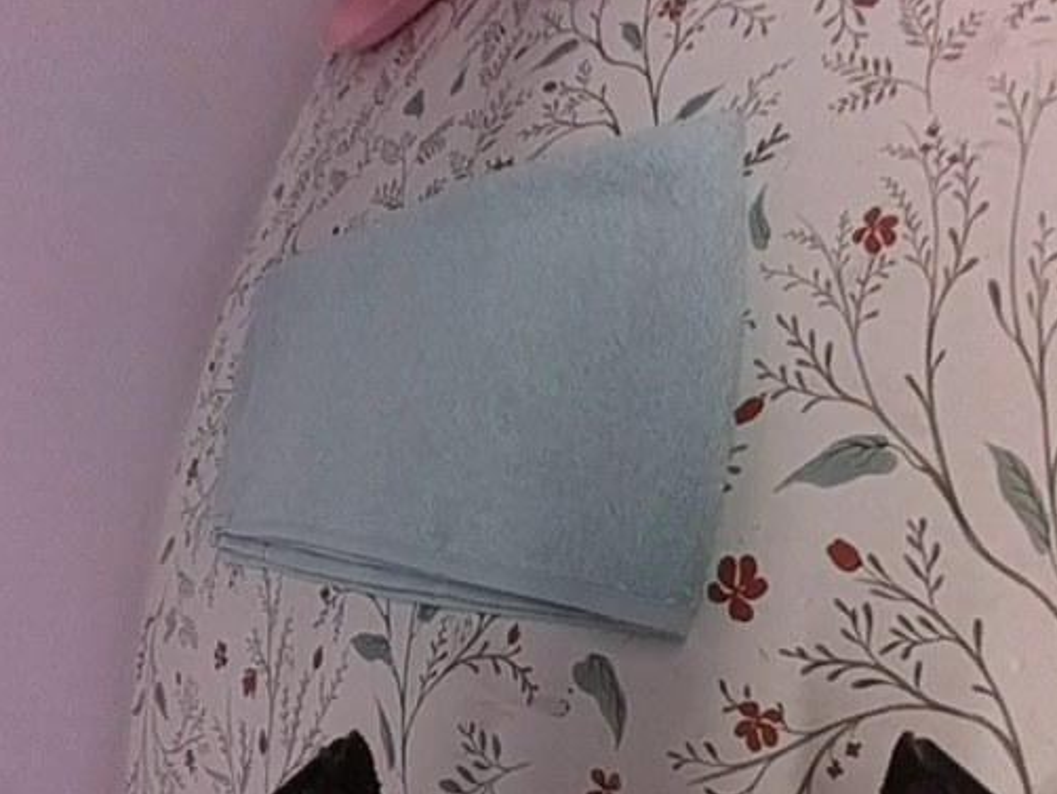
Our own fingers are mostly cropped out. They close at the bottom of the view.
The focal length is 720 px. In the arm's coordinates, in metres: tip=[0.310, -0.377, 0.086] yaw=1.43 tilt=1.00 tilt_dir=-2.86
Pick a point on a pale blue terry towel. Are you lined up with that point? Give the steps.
Pale blue terry towel: pixel (479, 413)
Going straight down, the gripper lands at: (811, 756)
Gap right in the picture ~ -0.104 m
Gap up in the picture ~ 0.112 m
Picture right, in the arm's axes = (cos(yaw), sin(yaw)) = (cos(1.43), sin(1.43)) = (0.140, 0.990)
Picture up, in the arm's axes = (-sin(yaw), cos(yaw)) = (-0.990, 0.140)
Move = gap right * picture right + gap up * picture up = -0.104 * (0.140, 0.990) + 0.112 * (-0.990, 0.140) = (-0.125, -0.087) m
Target = tip + move = (0.310, -0.377) + (-0.125, -0.087) = (0.185, -0.464) m
Distance to move = sqrt((-0.125)**2 + (-0.087)**2) = 0.152 m
Lined up (within 0.02 m)? 0.152 >= 0.02, so no
